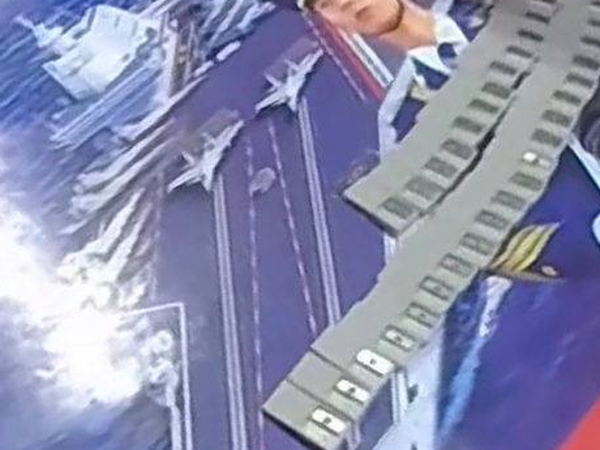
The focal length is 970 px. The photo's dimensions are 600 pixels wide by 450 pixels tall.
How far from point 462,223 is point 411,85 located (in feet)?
0.256

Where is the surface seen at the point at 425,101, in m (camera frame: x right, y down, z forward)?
(0.055, -0.054, 0.420)

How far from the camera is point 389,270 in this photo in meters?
0.364

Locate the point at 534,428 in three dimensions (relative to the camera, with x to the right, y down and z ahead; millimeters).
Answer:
(80, 69, 334)

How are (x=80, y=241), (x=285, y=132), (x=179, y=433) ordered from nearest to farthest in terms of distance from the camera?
(x=179, y=433)
(x=80, y=241)
(x=285, y=132)

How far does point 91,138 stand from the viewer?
393 millimetres

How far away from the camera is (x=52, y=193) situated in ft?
1.233

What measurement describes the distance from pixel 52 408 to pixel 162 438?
38 millimetres

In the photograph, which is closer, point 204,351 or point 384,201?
point 204,351

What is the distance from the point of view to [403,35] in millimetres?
445

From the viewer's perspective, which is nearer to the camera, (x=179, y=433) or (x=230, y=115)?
(x=179, y=433)

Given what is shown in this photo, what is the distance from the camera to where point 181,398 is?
1.076 feet

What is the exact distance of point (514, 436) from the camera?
1.085 ft

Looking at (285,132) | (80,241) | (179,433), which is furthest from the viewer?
(285,132)

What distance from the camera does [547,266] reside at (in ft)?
1.222

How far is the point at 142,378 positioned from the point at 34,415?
37 mm

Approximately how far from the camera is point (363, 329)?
347 mm

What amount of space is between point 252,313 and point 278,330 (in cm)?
1.2

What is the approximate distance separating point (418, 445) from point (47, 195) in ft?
0.554

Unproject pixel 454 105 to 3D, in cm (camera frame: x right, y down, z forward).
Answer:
(6.6, -5.2, 41.6)

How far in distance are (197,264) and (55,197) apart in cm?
6.4

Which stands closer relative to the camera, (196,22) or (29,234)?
(29,234)

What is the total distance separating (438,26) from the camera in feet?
1.472
